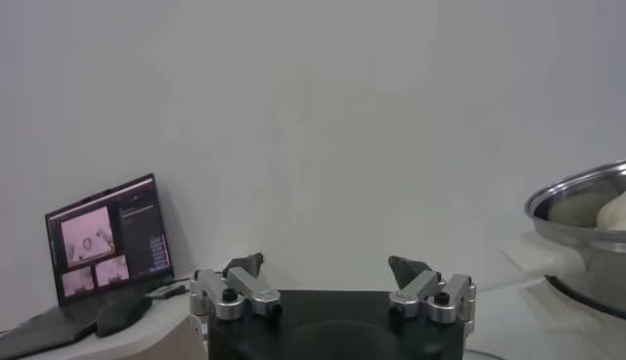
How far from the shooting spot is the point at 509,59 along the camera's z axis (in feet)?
1.959

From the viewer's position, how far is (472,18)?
60.5 cm

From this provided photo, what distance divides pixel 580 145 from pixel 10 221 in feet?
4.497

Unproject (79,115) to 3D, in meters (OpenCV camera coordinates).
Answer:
(-0.604, -0.168, 0.818)

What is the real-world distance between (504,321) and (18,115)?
1235 millimetres

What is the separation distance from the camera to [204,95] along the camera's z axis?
29.20 inches

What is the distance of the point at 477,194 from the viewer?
0.631 meters

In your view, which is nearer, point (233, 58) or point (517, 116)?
point (517, 116)

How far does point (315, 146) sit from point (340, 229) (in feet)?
0.615

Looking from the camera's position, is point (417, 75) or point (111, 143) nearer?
point (417, 75)

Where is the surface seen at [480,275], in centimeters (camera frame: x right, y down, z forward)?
(33.3, 18.8, 64.0)

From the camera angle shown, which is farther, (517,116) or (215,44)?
(215,44)

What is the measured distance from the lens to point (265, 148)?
72.0 centimetres

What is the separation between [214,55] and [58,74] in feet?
1.466

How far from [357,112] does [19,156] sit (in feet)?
3.007

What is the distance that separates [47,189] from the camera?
85.3cm

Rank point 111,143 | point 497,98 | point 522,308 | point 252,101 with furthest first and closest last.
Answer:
1. point 111,143
2. point 252,101
3. point 497,98
4. point 522,308

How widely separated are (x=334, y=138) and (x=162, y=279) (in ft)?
1.631

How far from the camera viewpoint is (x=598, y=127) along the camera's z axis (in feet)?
1.847

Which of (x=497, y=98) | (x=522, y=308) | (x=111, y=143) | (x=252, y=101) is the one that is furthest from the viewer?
(x=111, y=143)

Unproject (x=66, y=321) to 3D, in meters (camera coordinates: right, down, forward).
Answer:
(-0.480, 0.269, 0.614)

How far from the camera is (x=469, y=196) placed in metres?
0.635

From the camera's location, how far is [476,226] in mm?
635
